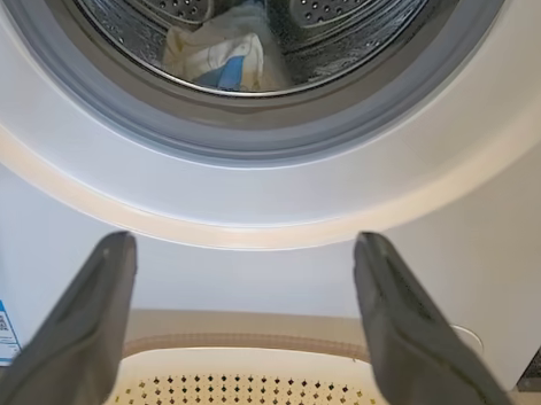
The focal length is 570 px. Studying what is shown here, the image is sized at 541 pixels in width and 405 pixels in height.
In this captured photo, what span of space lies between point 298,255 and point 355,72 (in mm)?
162

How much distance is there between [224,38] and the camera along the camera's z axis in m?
0.443

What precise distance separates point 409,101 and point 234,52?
0.469 feet

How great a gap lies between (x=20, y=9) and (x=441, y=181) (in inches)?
13.02

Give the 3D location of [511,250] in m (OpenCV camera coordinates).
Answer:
(0.200, 0.040, 0.480)

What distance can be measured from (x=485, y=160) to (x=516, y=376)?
11.85 inches

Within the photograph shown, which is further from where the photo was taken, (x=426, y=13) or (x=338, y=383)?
(x=338, y=383)

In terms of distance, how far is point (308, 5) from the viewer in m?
0.415

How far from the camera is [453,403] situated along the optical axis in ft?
0.242

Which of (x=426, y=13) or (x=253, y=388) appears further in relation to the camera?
(x=253, y=388)

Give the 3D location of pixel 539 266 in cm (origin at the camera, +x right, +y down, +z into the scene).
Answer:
(22.9, 5.5, 49.3)

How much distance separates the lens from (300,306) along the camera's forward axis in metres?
0.533

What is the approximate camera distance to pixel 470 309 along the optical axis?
533mm

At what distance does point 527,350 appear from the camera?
57.6cm

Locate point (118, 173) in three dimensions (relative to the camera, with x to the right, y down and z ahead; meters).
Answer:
(-0.124, -0.023, 0.454)

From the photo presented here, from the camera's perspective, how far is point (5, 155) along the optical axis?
424mm

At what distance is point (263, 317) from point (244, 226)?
0.351 ft

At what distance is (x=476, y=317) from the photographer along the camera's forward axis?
540 millimetres

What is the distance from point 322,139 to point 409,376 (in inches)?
14.03

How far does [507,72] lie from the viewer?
39.1 centimetres
